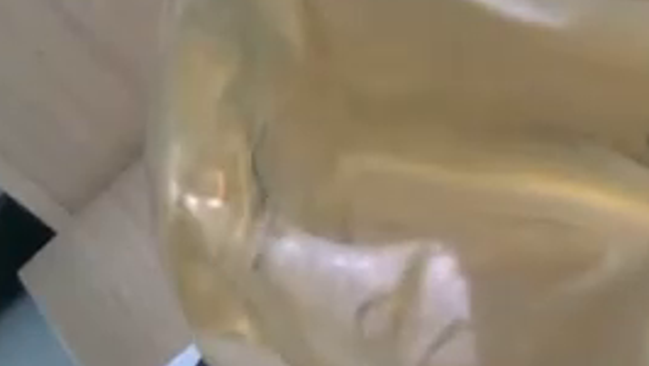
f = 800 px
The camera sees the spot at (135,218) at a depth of 70 cm.
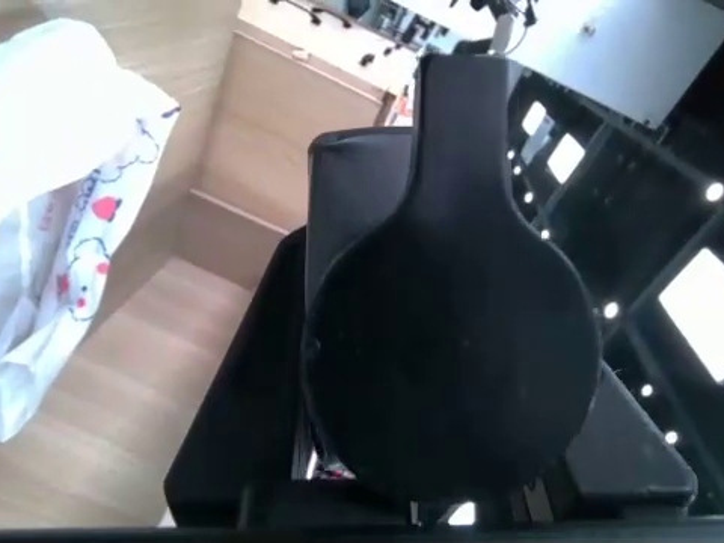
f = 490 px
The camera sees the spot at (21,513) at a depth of 51 cm.
